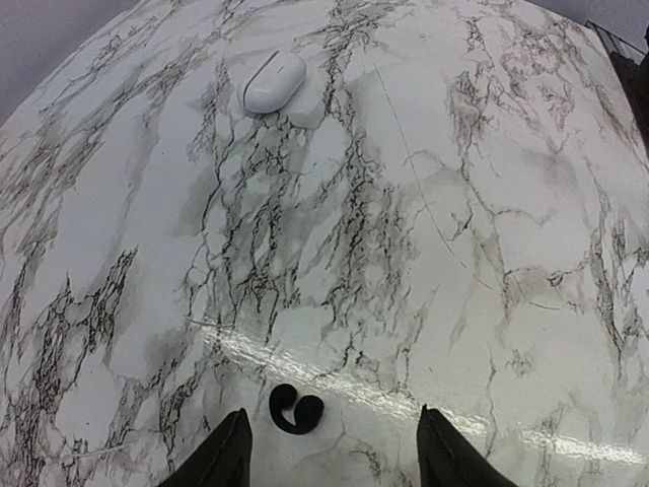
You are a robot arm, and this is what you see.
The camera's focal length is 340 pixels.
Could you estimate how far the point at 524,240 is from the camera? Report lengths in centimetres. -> 19.3 cm.
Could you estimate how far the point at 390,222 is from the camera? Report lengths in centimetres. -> 19.8 cm.
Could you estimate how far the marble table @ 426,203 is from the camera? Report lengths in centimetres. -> 20.4 cm.
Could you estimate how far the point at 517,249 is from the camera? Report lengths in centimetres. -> 19.1 cm.
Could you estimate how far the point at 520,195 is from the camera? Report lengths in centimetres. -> 20.8 cm.
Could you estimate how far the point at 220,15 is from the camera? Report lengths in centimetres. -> 32.2 cm.
